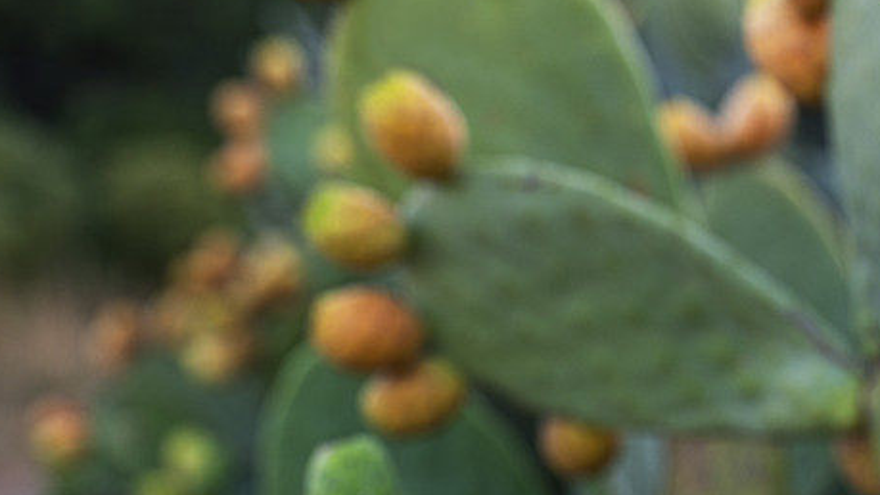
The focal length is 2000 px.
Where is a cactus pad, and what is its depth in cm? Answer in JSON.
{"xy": [618, 309], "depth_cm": 112.8}
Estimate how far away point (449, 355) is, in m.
1.172
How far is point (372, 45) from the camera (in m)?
1.338
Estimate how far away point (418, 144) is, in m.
1.128
